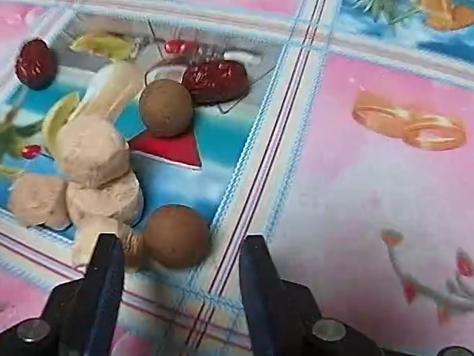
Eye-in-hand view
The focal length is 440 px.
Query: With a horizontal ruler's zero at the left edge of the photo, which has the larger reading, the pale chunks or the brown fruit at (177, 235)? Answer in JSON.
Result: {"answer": "the brown fruit"}
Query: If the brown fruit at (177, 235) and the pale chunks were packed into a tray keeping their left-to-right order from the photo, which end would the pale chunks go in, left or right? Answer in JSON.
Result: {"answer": "left"}
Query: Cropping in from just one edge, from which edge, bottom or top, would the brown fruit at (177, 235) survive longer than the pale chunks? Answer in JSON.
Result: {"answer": "top"}
